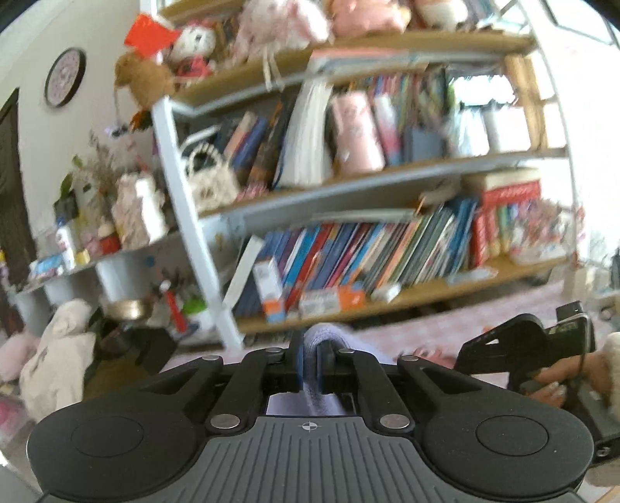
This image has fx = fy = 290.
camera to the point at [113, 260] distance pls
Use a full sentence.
In this image, the depth of the point at [113, 260] is roughly 78.1 cm.
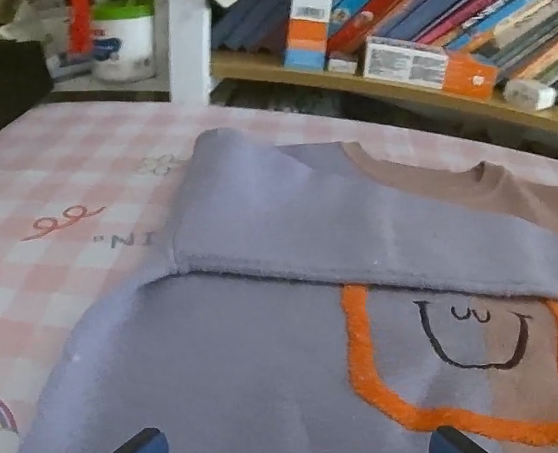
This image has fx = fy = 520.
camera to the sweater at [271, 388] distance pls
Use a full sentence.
In this image, the depth of the sweater at [271, 388] is roughly 22.0 cm.
